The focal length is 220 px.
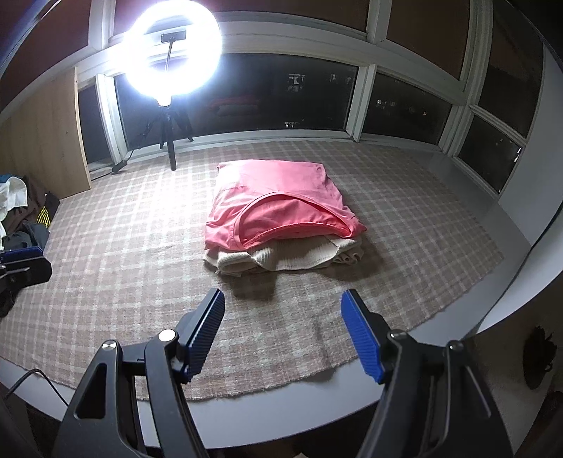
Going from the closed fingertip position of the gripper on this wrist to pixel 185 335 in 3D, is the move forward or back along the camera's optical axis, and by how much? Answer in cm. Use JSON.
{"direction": "back", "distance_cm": 5.0}

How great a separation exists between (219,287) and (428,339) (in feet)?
1.227

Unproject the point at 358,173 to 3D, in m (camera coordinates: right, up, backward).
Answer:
(0.238, 0.188, -0.621)

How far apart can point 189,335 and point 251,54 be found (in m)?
0.769

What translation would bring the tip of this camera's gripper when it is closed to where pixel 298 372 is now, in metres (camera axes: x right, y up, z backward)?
(0.023, -0.151, -0.123)

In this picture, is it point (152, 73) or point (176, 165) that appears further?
point (176, 165)

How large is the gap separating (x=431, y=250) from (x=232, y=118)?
2.453 feet

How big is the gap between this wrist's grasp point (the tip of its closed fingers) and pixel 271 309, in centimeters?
20.3

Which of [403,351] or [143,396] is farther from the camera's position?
[143,396]

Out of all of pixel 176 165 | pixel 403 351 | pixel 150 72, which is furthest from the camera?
pixel 176 165

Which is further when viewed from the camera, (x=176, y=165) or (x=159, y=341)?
(x=176, y=165)

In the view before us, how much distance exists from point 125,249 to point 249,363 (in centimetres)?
33.3

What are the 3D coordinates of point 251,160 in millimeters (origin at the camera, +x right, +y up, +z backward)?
(-65, 164, -459)

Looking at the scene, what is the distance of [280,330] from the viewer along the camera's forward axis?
29.5 centimetres

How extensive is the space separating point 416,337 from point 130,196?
726 mm

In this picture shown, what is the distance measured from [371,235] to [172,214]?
441mm

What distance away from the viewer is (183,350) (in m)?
0.071

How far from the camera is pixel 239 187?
40.5 centimetres

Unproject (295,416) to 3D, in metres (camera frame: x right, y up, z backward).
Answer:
(0.019, -0.238, -0.209)

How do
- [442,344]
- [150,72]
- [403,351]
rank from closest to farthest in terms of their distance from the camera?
[403,351] < [442,344] < [150,72]

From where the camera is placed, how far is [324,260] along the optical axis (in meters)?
0.357

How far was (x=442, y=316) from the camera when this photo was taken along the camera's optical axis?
310 mm

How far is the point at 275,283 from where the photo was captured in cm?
34.7

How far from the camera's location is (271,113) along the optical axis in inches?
27.99

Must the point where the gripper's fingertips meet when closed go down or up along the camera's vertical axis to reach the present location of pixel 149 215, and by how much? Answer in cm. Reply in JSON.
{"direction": "up", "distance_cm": 8.1}

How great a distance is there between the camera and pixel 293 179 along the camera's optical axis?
43.4cm

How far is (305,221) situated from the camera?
378 millimetres
